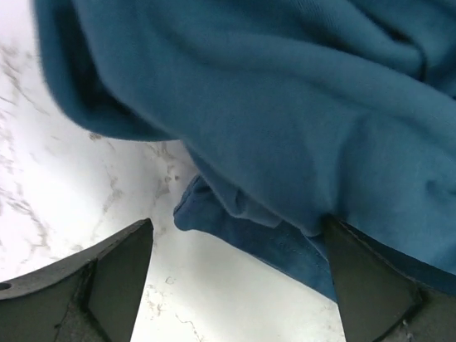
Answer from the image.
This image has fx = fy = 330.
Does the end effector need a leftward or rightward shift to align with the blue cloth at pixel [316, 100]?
Right
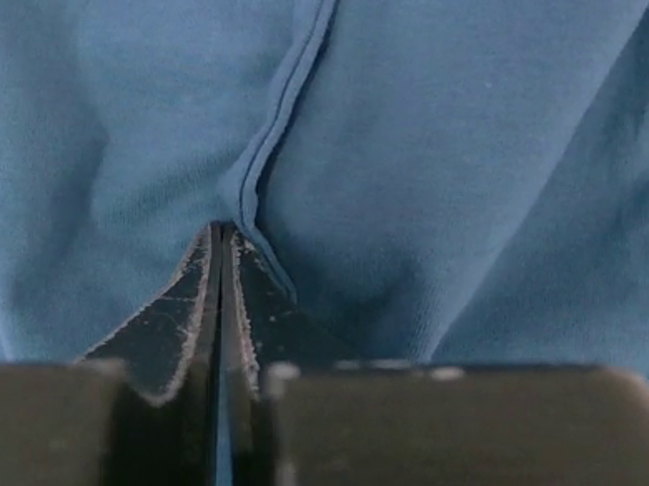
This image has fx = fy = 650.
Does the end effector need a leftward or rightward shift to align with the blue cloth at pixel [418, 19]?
Right
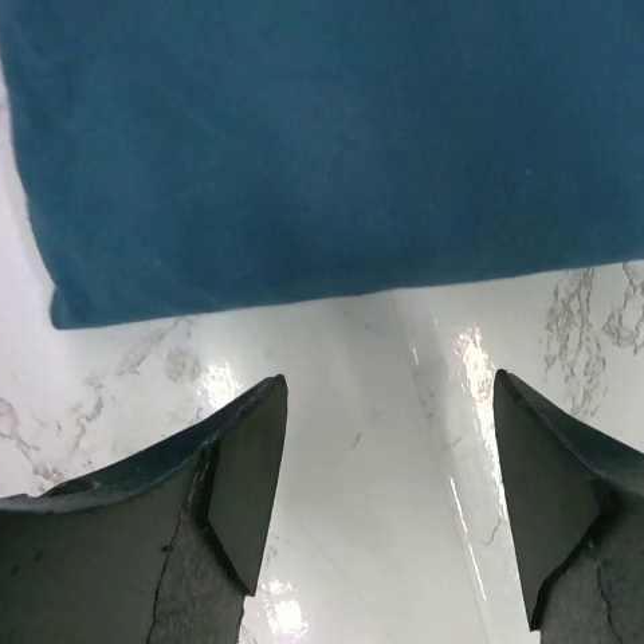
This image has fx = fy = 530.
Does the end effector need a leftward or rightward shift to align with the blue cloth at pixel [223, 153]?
Left
